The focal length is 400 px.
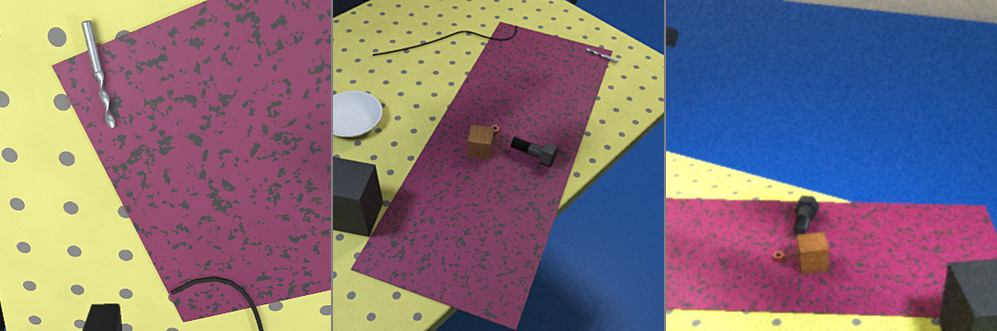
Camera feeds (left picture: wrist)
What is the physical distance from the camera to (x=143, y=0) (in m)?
0.223

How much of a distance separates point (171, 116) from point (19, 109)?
0.099 metres

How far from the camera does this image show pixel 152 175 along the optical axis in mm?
272

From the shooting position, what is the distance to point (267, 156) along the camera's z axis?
261 millimetres

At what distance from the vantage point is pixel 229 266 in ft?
0.997

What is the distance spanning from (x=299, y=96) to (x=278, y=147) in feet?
0.113

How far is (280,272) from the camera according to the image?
304mm

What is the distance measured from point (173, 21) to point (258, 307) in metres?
0.230

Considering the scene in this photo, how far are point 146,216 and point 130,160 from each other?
4.6cm

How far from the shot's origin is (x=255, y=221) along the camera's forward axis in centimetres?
28.4

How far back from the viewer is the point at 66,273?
0.320m

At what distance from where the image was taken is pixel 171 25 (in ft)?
0.743

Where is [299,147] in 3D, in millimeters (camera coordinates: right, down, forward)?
(85, -11, 256)

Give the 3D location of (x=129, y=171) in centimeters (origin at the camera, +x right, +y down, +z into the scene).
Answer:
(-2.5, 0.4, 27.1)

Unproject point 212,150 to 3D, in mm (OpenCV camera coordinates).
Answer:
(31, -10, 261)

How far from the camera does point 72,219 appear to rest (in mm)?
295
